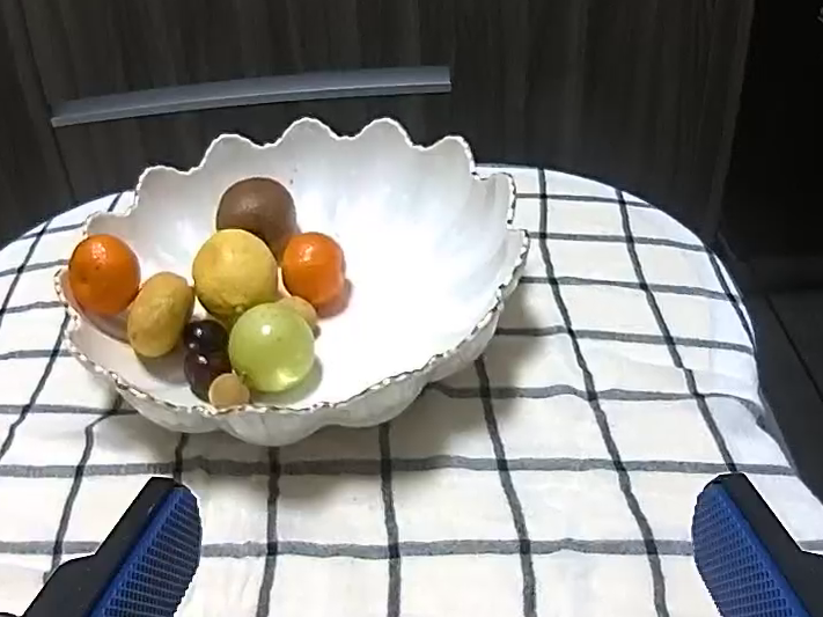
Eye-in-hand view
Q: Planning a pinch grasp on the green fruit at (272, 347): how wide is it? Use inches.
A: roughly 1.9 in
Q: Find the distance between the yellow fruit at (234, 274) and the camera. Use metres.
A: Approximately 0.408 m.
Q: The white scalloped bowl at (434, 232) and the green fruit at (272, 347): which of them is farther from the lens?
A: The white scalloped bowl is farther.
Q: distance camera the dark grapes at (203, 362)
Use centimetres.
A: I'd say 38.3 cm.
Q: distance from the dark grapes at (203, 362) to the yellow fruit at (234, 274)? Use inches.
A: They're about 2.2 in apart.
